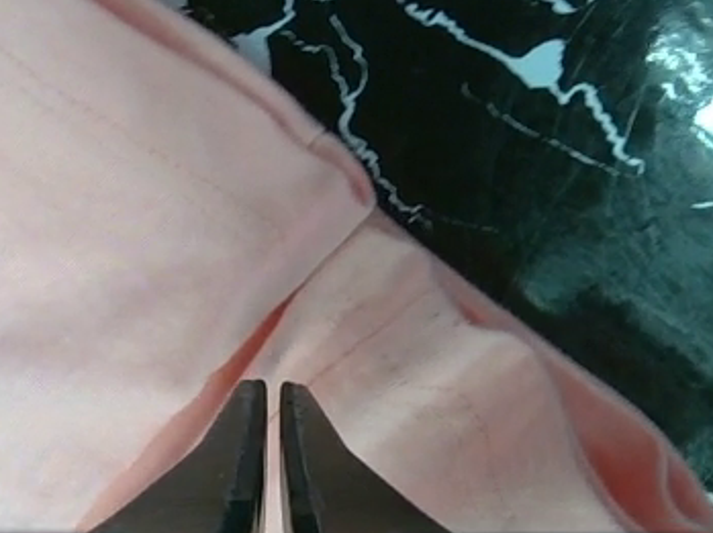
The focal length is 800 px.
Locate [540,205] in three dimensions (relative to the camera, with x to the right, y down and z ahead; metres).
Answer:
(0.032, -0.011, 0.144)

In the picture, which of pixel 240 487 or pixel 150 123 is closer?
pixel 240 487

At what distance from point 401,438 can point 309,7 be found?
8.4 centimetres

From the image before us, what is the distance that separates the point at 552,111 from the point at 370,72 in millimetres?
31

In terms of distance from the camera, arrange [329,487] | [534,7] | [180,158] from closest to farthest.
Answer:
[329,487] → [534,7] → [180,158]

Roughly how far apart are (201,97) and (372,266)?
0.146 feet

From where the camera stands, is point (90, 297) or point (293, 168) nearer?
point (293, 168)

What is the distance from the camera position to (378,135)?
0.145 m

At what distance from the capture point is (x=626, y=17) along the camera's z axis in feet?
0.420

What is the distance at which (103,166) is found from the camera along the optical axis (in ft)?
0.510

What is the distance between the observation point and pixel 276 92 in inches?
5.65

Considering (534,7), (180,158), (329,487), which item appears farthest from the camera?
(180,158)

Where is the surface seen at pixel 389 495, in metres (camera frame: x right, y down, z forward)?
(0.004, 0.027, 0.093)

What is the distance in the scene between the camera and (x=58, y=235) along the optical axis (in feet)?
0.542

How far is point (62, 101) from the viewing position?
150 millimetres

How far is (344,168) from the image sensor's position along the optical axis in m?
0.146

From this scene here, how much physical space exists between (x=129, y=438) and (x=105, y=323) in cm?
3.2

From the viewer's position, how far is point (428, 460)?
16.1 cm

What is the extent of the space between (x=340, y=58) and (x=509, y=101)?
30mm

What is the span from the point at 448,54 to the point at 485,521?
9.1 centimetres

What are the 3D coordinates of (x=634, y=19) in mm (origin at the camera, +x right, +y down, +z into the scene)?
(42, -38, 128)

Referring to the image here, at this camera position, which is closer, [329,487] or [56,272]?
[329,487]

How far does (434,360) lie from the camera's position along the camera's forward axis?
0.156 meters
